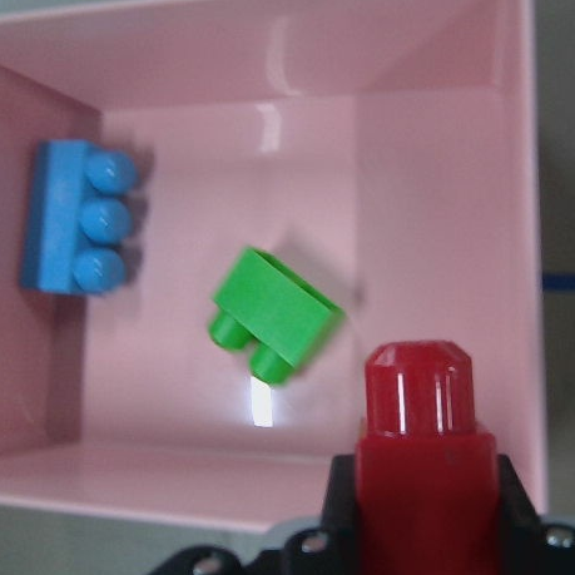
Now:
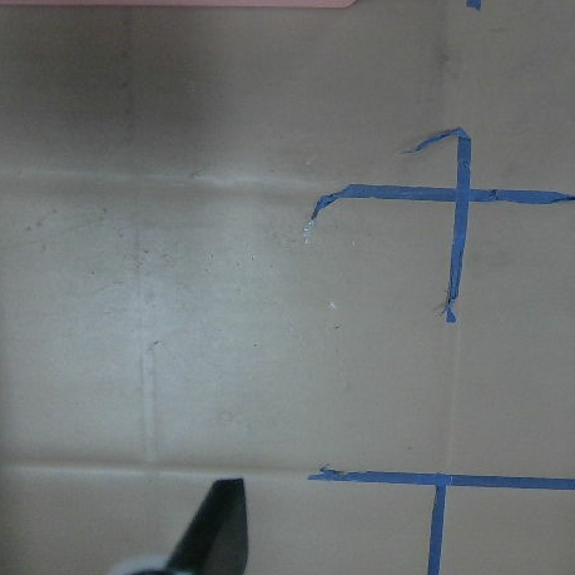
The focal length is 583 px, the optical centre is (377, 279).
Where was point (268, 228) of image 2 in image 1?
out of view
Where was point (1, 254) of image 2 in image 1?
out of view
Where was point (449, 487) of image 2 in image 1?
out of view
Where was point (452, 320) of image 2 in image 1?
out of view
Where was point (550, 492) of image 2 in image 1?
out of view
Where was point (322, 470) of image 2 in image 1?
out of view
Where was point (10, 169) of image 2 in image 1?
out of view
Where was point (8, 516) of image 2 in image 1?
out of view
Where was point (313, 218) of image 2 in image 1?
out of view
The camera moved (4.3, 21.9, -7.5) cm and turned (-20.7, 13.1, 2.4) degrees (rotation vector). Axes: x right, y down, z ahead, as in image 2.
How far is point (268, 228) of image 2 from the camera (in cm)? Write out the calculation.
Same point in image 1: out of view, so can't triangulate
Estimated depth: about 45.7 cm
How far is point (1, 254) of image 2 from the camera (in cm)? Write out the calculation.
Same point in image 1: out of view, so can't triangulate
Estimated depth: about 46.2 cm
